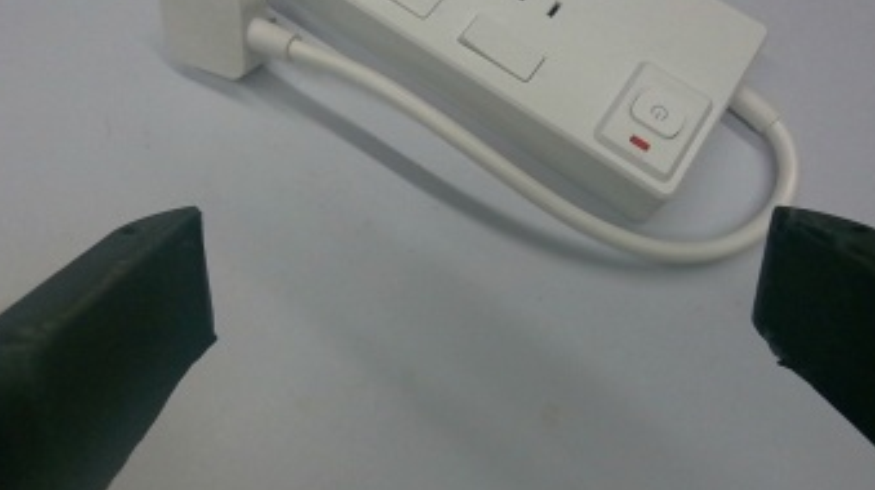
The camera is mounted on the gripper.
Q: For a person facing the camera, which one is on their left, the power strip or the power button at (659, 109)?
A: The power button
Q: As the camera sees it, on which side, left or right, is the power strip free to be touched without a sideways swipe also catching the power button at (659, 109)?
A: Left
